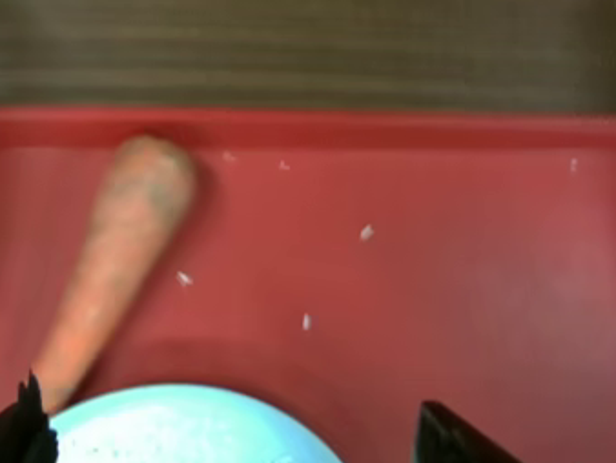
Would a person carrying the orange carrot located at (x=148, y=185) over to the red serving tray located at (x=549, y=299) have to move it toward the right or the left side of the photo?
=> right
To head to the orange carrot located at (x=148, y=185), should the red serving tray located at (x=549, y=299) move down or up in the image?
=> up
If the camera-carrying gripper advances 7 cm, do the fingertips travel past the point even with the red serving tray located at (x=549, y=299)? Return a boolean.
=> false
